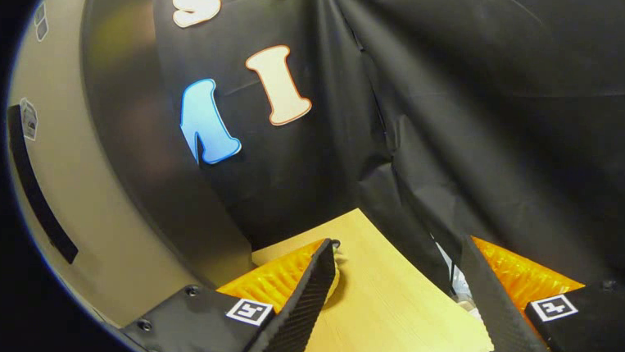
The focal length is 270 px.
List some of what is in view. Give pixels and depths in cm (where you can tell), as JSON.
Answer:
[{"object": "wooden tabletop", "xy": [378, 326], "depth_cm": 42.9}, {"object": "grey open cabinet door", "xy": [133, 146]}]

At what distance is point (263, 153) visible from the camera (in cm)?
91.2

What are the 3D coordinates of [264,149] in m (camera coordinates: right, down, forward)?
(-0.171, -0.098, 0.911)

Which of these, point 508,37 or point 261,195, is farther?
point 261,195

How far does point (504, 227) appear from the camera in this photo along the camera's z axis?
1.794 feet

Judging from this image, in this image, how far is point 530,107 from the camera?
1.147 ft

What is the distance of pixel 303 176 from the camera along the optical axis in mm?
980

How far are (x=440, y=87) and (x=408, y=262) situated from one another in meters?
0.506

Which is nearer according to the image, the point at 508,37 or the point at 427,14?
the point at 508,37

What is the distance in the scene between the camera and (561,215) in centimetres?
39.0

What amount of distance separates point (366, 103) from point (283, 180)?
43.8cm

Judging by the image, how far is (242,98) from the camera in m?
0.849

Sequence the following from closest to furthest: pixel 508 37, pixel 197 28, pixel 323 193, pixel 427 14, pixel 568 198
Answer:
pixel 508 37, pixel 568 198, pixel 427 14, pixel 197 28, pixel 323 193

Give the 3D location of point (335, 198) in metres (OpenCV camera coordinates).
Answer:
(0.089, 0.100, 1.041)

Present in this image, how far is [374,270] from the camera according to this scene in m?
0.579

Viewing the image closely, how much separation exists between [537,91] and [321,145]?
0.761 m

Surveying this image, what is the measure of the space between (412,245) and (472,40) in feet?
2.832

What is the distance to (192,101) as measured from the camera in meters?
0.783
